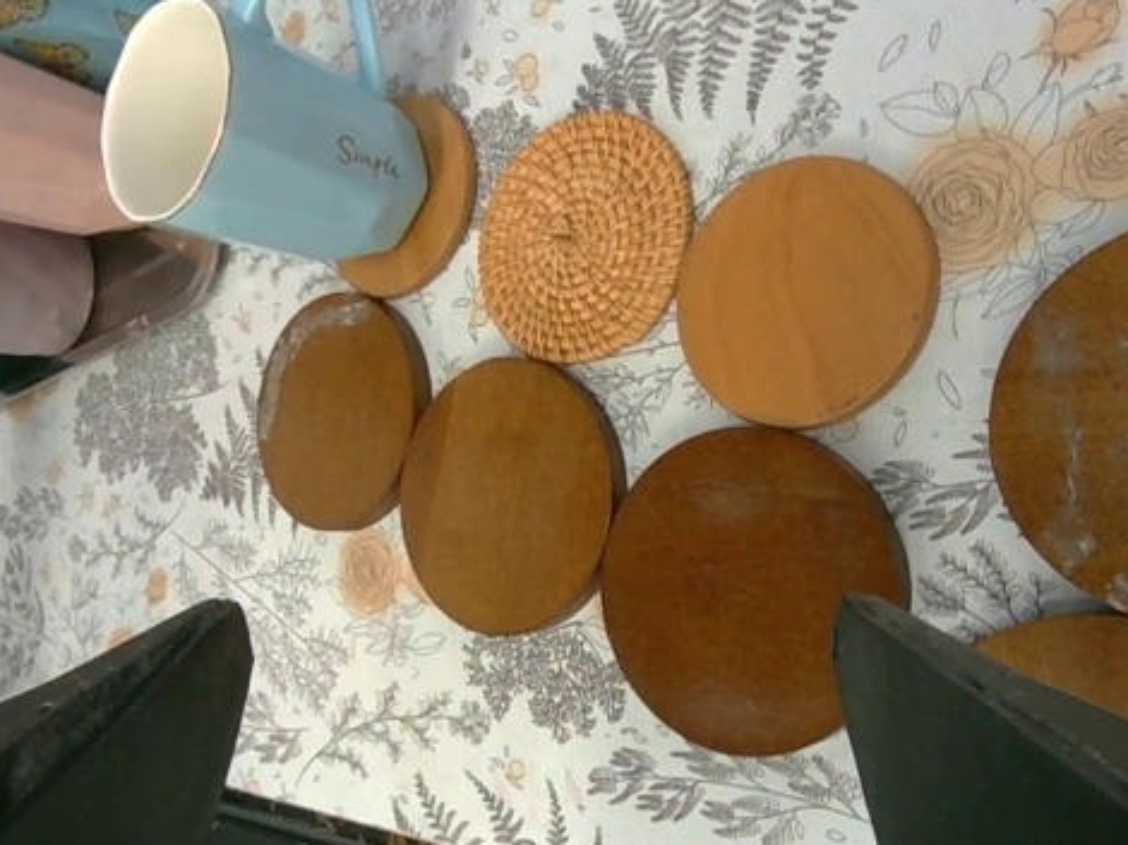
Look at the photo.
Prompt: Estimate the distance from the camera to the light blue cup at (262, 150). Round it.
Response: 37 cm

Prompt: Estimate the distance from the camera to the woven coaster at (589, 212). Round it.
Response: 40 cm

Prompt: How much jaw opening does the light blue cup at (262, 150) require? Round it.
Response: 11 cm

